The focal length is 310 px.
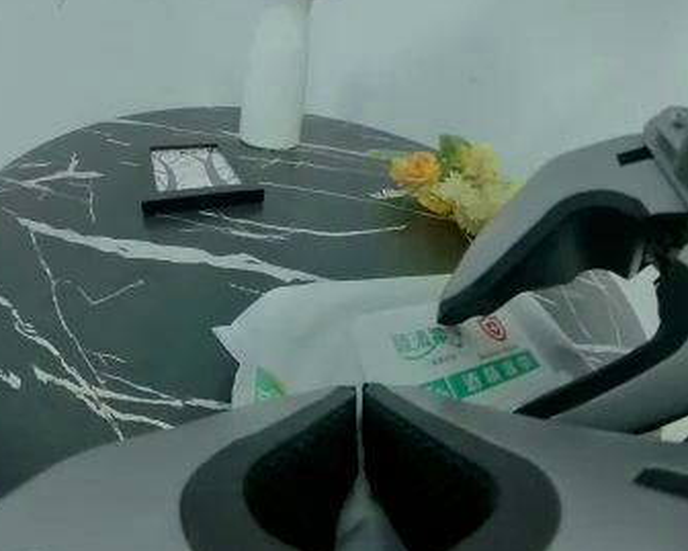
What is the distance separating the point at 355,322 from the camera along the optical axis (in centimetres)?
14.1

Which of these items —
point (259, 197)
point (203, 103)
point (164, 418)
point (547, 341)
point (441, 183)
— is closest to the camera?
point (164, 418)

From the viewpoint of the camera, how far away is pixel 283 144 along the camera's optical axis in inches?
16.52

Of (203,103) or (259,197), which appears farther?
(203,103)

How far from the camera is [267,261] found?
0.764ft

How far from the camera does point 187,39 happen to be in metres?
0.437

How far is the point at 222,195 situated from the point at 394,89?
58.4 cm

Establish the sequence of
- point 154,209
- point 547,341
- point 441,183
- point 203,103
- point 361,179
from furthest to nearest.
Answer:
point 203,103
point 361,179
point 441,183
point 154,209
point 547,341

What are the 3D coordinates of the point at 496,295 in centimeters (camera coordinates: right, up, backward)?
(6.9, -1.0, -13.1)

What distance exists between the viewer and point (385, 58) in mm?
634

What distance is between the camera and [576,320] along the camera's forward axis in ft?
0.827

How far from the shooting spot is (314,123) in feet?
1.893

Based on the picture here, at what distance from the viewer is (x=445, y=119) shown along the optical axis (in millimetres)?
609

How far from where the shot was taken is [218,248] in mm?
231

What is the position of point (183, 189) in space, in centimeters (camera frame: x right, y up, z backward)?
(-14.7, 7.6, -25.8)

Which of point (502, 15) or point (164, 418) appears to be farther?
point (502, 15)

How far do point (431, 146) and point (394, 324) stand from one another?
2.073 feet

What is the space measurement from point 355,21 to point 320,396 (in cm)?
87.0

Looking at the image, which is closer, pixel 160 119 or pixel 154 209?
pixel 154 209

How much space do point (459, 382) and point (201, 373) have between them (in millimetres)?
127

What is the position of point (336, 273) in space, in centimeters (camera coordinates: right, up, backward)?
(-0.6, 0.2, -24.0)

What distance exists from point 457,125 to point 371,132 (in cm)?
19.1

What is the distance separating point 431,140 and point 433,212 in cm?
37.8
